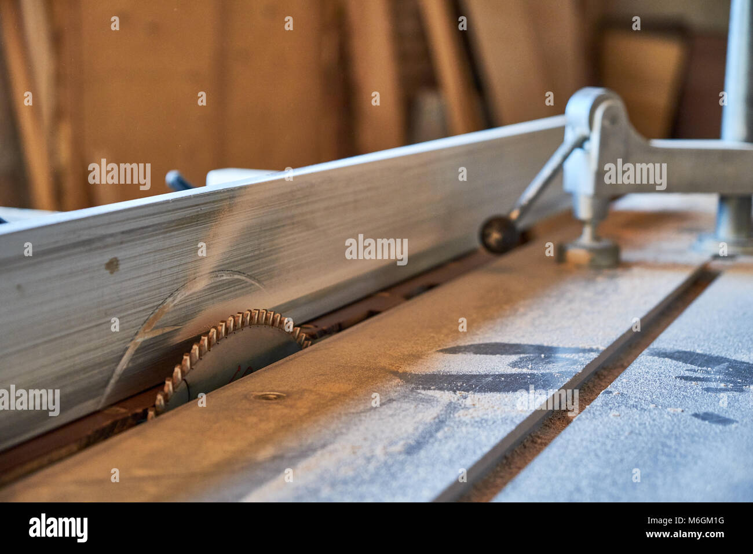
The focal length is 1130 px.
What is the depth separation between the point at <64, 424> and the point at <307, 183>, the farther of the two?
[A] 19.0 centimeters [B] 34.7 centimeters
A

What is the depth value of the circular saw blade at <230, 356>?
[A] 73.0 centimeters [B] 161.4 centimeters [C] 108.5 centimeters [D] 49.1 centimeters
C

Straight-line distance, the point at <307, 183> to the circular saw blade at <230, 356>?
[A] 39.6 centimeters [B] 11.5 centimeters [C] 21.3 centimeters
C

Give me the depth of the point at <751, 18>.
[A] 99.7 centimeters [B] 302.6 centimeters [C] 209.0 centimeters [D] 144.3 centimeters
D

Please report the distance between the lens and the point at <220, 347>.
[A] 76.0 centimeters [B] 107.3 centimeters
B

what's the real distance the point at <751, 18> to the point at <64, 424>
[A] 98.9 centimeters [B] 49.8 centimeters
A

